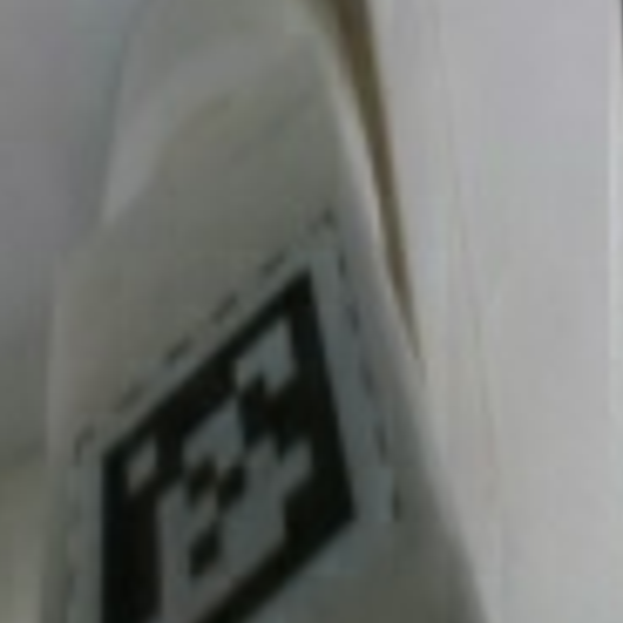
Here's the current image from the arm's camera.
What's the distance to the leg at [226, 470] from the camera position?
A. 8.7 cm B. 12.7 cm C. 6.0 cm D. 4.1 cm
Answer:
A.
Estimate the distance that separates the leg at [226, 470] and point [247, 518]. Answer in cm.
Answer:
0.4 cm.
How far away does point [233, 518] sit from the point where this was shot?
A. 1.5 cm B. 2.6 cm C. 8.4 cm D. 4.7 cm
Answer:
C.
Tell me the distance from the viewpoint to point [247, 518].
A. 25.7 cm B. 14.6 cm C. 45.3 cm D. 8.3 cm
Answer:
D.
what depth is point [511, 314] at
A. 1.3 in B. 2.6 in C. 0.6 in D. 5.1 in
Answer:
D.
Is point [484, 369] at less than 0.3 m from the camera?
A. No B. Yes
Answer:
B.
